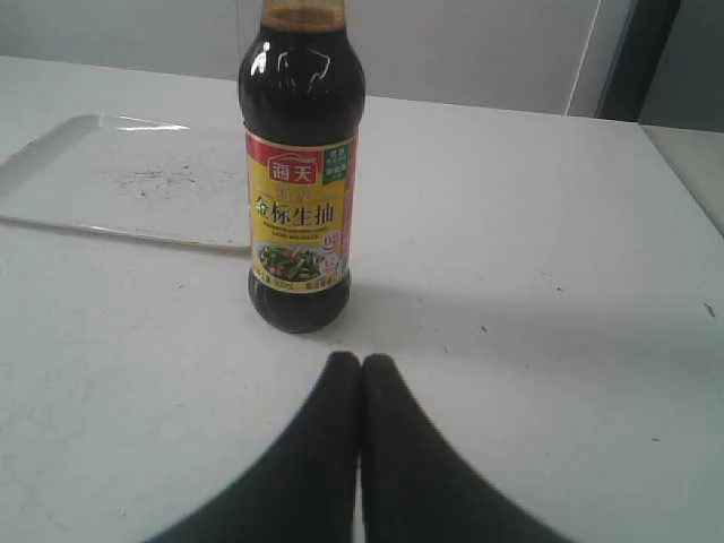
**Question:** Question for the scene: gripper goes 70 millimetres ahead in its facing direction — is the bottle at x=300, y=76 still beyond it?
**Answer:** Yes

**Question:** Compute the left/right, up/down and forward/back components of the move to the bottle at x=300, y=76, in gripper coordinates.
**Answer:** Move 1.0 inches left, 2.2 inches up and 6.3 inches forward.

